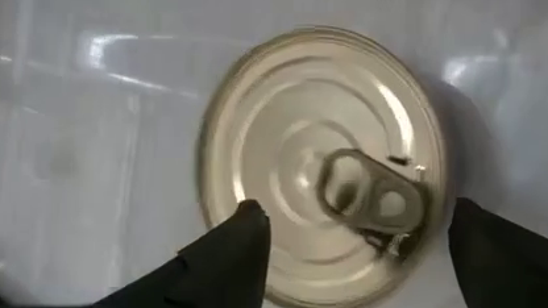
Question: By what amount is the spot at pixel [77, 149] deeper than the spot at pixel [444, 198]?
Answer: 13.4 centimeters.

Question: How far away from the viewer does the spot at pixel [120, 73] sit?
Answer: 24.4 centimeters.

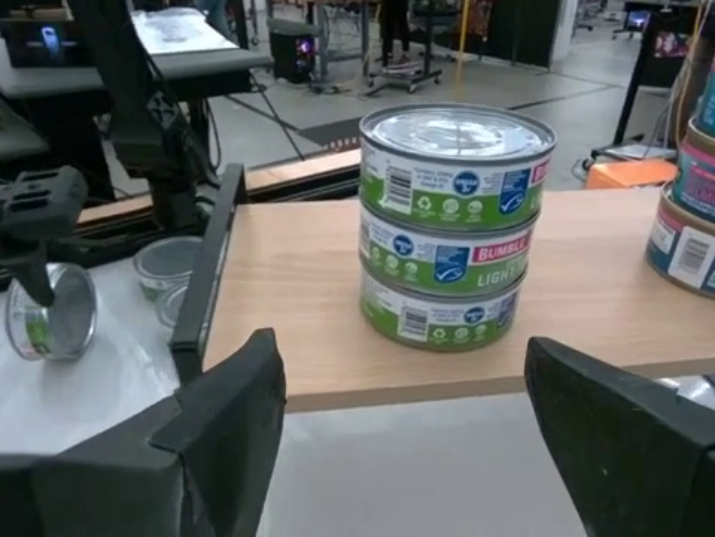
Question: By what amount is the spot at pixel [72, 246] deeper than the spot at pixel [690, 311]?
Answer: 29.2 centimeters.

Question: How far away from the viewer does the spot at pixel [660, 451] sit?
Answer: 6.4 centimeters.

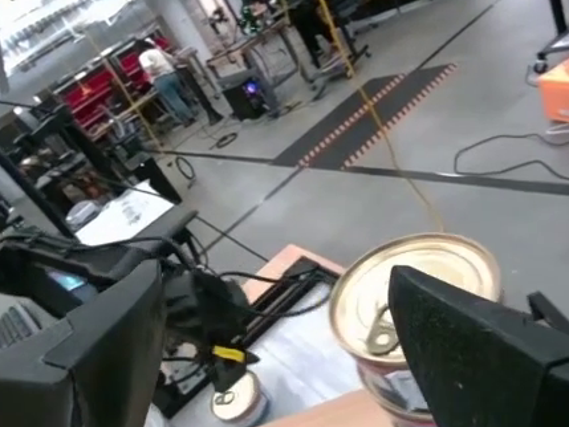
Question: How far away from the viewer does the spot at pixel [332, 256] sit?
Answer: 238.3 centimeters.

